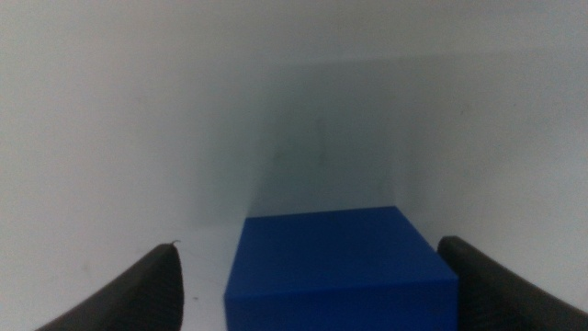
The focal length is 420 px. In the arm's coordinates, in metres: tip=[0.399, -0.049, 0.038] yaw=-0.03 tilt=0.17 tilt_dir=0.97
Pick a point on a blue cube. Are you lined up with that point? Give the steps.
Blue cube: pixel (337, 270)
Spot straight below the gripper: (307, 274)
Error right in the picture: about 0.007 m
Error up in the picture: about 0.008 m
Picture right, in the arm's axes = (cos(yaw), sin(yaw)) = (cos(-0.03), sin(-0.03)) = (1.000, -0.030)
Picture up, in the arm's axes = (-sin(yaw), cos(yaw)) = (0.030, 1.000)
Move = error right * picture right + error up * picture up = 0.007 * (1.000, -0.030) + 0.008 * (0.030, 1.000) = (0.007, 0.008) m
Target = tip + move = (0.399, -0.049) + (0.007, 0.008) = (0.406, -0.041) m
Length of the move = sqrt(0.007^2 + 0.008^2) = 0.011 m
Lined up (within 0.02 m)? 0.011 < 0.02, so yes
